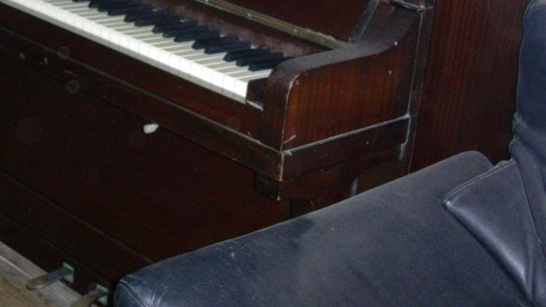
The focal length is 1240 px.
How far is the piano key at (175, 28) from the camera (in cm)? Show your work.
Edge pixels: (152, 29), (198, 27)
Actual span ≈ 7.4 cm
Span in the image = √((198 − 152)² + (29 − 27)²) = 46 px
Distance from the camera = focal length × actual span / span in the image = 1240 × 7.4 / 46 = 199.5 cm
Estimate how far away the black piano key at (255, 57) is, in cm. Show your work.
Edge pixels: (235, 56), (282, 58)
Actual span ≈ 7.0 cm
Span in the image = √((282 − 235)² + (58 − 56)²) = 47 px
Distance from the camera = focal length × actual span / span in the image = 1240 × 7.0 / 47 = 184.7 cm
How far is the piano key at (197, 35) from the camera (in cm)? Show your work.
Edge pixels: (170, 35), (218, 32)
Actual span ≈ 7.7 cm
Span in the image = √((218 − 170)² + (35 − 32)²) = 48 px
Distance from the camera = focal length × actual span / span in the image = 1240 × 7.7 / 48 = 198.9 cm
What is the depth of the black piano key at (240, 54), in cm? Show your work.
Edge pixels: (223, 57), (257, 52)
Actual span ≈ 5.2 cm
Span in the image = √((257 − 223)² + (57 − 52)²) = 34 px
Distance from the camera = focal length × actual span / span in the image = 1240 × 5.2 / 34 = 189.6 cm
